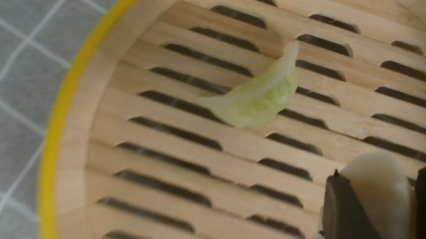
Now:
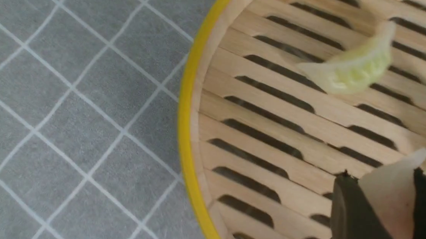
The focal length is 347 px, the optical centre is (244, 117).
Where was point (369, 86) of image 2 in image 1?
[279, 113]
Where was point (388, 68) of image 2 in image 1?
[297, 92]
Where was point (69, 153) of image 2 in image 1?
out of view
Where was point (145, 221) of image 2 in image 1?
out of view
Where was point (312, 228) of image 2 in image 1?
out of view
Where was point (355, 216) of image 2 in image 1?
on the gripper
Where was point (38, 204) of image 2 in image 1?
out of view
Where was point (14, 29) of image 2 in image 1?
out of view
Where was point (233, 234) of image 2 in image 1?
out of view
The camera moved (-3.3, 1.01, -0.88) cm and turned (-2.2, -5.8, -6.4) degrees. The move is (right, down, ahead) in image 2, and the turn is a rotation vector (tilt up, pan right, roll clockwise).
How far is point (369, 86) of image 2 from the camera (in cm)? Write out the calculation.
Match in image 1: (279, 113)
Lens distortion: small
Corrected for the turn = (279, 113) rotated by (2.2, 5.8, 6.4) degrees = (316, 105)
Shift in x = 316 - 369 = -53 px
Pixels from centre = 316 - 244 = 72 px
Depth = (focal length · move right - pixels from centre · move ahead) / shift = (347 · (-3.3) - 72 · (-0.88)) / (-53) = (-1145.1 - (-63.36)) / (-53) = -1081.74 / (-53) = 20.4 cm
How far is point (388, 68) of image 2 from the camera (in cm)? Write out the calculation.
Match in image 1: (297, 92)
Lens distortion: small
Corrected for the turn = (297, 92) rotated by (2.2, 5.8, 6.4) degrees = (337, 86)
Shift in x = 337 - 388 = -51 px
Pixels from centre = 337 - 244 = 93 px
Depth = (focal length · move right - pixels from centre · move ahead) / shift = (347 · (-3.3) - 93 · (-0.88)) / (-51) = (-1145.1 - (-81.84)) / (-51) = -1063.26 / (-51) = 20.8 cm
